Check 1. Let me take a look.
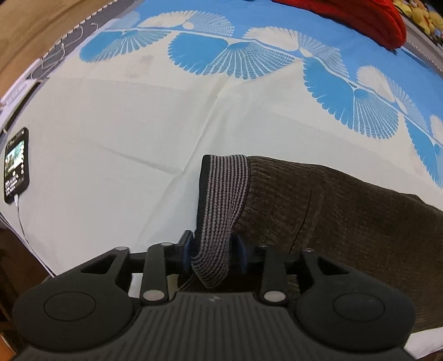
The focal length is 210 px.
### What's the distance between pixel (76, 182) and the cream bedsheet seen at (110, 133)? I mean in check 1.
Roughly 9.4 centimetres

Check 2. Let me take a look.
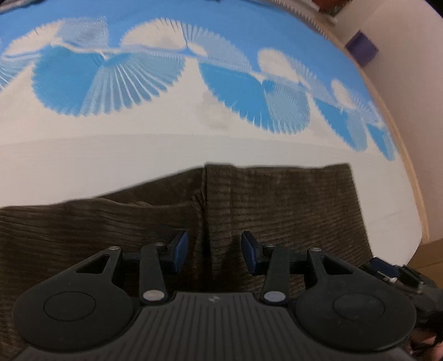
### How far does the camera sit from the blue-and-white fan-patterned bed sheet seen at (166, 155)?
Roughly 23.7 centimetres

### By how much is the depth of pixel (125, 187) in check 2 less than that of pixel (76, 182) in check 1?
5.1 centimetres

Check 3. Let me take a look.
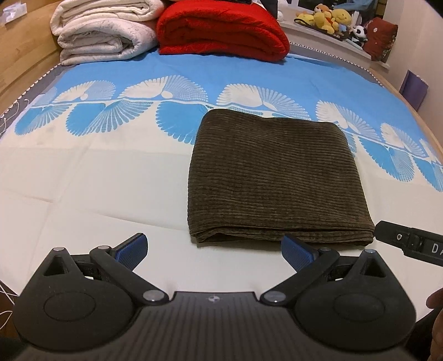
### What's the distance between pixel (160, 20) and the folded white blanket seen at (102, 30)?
Roughly 27.1 centimetres

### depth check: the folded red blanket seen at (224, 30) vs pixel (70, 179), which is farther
The folded red blanket seen at (224, 30)

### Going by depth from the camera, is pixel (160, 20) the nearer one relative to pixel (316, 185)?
No

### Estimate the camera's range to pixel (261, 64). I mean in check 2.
Roughly 40.9 centimetres

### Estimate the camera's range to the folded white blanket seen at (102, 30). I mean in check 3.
Roughly 60.2 centimetres

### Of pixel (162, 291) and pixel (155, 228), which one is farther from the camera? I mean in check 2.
Pixel (155, 228)

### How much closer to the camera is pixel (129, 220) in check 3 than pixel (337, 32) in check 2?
68.4 centimetres

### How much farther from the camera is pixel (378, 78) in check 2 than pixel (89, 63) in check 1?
59.8 centimetres

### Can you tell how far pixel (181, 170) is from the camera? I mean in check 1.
Roughly 26.4 centimetres

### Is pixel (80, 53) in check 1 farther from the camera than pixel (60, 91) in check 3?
No

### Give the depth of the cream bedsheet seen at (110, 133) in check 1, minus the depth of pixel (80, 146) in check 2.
8.9 centimetres

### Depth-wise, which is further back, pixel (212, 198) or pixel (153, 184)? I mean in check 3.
Pixel (153, 184)

